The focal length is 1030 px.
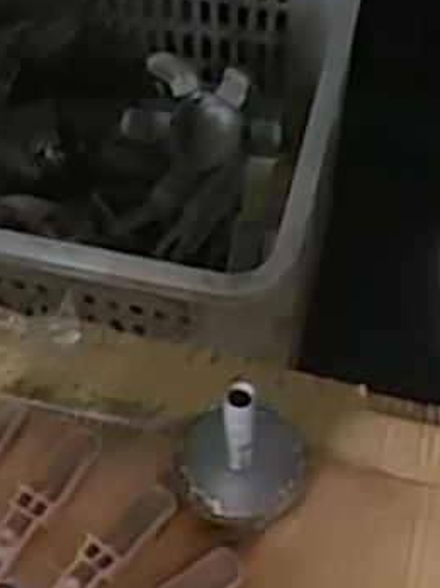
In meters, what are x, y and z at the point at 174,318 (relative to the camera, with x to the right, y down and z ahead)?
(-0.030, 0.016, 0.666)

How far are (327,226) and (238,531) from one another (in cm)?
29.9

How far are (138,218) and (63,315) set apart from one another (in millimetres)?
225

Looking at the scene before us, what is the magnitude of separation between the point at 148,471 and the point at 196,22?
501 millimetres

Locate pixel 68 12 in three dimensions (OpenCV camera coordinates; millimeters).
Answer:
(-132, -245, 906)

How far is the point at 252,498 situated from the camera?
480 mm

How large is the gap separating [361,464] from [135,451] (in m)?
0.118

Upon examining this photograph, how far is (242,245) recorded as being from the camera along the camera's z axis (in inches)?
30.52

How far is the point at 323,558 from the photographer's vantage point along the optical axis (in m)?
0.505

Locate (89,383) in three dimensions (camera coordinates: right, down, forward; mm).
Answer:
(-72, 49, 564)

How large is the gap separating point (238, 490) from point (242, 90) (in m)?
0.387

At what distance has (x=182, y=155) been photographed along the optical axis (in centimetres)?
83.2

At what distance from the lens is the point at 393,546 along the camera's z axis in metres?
0.506

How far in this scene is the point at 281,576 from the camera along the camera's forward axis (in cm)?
50.0

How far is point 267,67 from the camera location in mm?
932

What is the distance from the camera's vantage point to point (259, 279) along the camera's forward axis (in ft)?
1.988

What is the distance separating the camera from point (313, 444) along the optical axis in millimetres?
539
